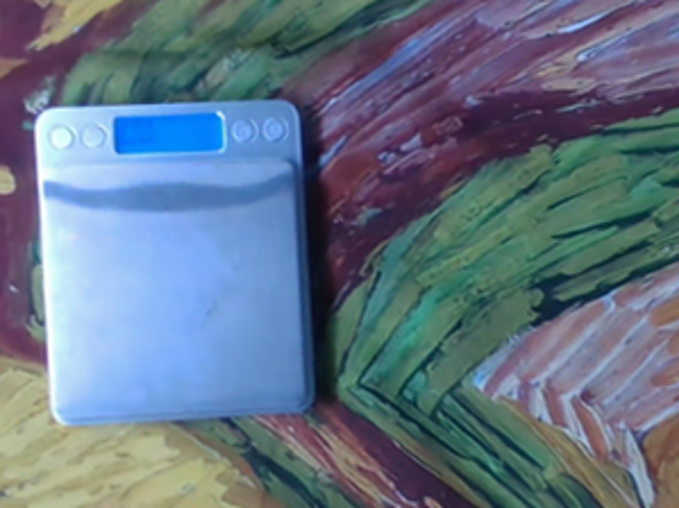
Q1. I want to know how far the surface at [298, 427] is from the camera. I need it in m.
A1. 0.406 m

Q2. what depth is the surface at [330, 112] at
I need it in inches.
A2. 16.2 in

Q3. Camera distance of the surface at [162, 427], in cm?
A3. 40.9 cm

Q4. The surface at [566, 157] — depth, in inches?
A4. 16.0 in

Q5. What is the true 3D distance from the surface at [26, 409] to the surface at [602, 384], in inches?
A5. 9.0 in

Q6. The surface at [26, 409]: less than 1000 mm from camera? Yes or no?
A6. Yes

